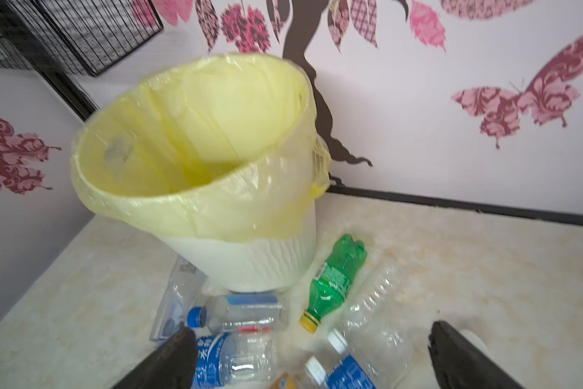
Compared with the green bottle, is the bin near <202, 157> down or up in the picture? up
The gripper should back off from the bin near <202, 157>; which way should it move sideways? right
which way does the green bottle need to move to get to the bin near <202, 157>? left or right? left
